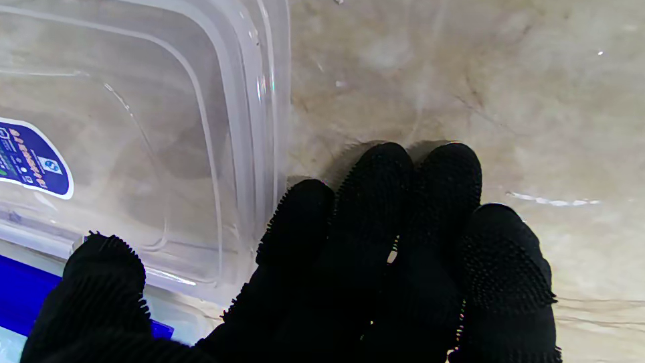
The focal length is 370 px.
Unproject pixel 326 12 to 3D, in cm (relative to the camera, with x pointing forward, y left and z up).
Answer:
(8.6, 0.0, 3.9)

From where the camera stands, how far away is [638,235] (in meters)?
0.109

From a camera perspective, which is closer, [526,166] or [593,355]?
[526,166]

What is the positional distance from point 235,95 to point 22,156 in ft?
0.368

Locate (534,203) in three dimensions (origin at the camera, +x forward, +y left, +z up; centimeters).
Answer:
(10.9, -5.9, -0.6)

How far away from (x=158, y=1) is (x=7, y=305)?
0.574ft

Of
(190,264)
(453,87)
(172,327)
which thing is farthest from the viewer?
(172,327)

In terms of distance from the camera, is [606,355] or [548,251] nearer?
[548,251]

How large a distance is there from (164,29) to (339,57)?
0.048m

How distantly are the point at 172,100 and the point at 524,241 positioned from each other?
105 mm

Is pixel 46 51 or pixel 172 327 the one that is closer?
pixel 46 51

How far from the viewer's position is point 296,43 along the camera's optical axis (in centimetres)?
9.2

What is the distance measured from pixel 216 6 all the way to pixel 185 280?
5.54 inches

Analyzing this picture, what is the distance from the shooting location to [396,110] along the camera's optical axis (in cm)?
9.9

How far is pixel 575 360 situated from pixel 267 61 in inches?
6.51

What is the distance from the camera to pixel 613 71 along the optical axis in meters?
0.084

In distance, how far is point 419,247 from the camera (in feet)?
0.353

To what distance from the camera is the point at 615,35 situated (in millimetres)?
80

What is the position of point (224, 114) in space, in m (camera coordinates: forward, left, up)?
(0.110, 0.030, 0.020)

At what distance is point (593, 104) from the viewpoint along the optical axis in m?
0.089

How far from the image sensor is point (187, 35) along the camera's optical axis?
0.315ft

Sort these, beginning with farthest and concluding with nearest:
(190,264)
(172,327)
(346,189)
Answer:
1. (172,327)
2. (190,264)
3. (346,189)

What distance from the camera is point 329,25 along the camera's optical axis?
88 mm
